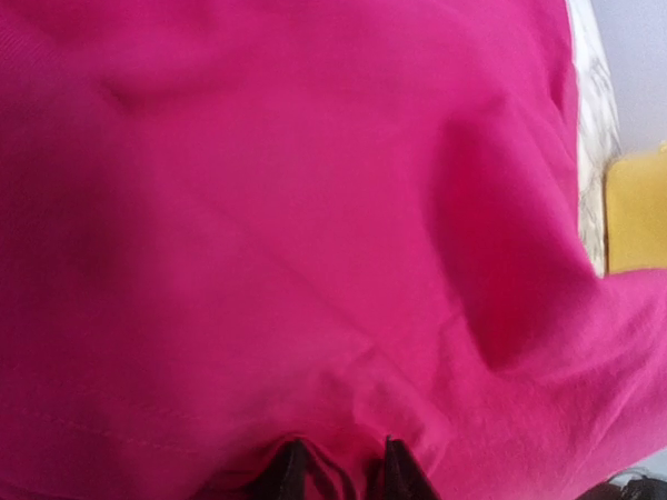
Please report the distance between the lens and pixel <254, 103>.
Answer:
0.086 meters.
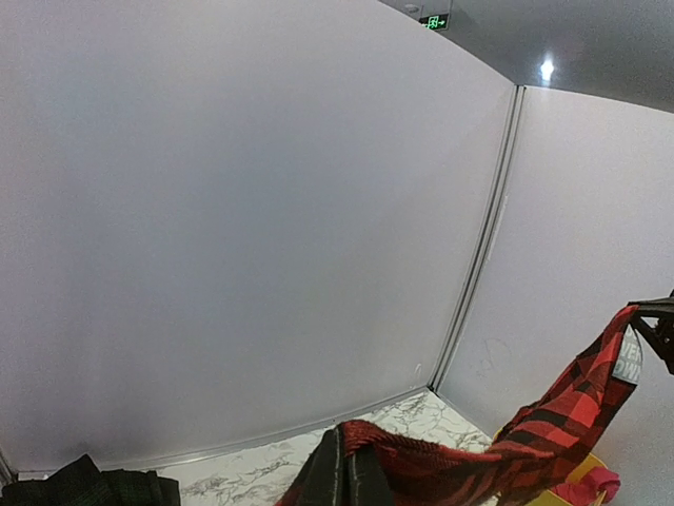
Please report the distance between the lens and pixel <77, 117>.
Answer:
0.359 meters.
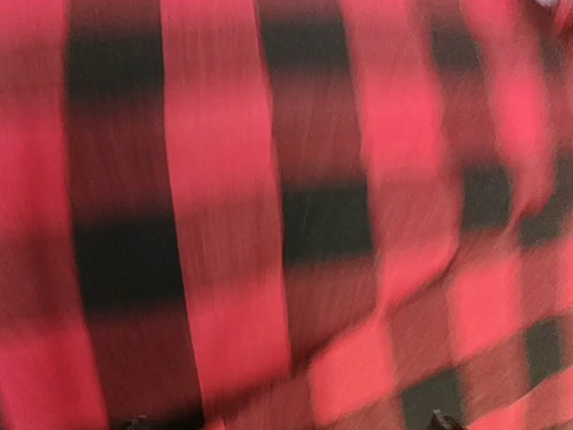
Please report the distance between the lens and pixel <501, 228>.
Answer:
0.173 meters.
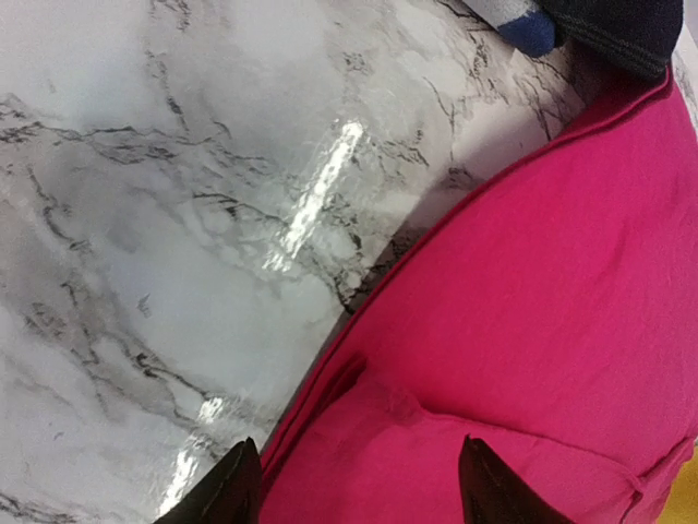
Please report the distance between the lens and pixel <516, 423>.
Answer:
0.168 meters.
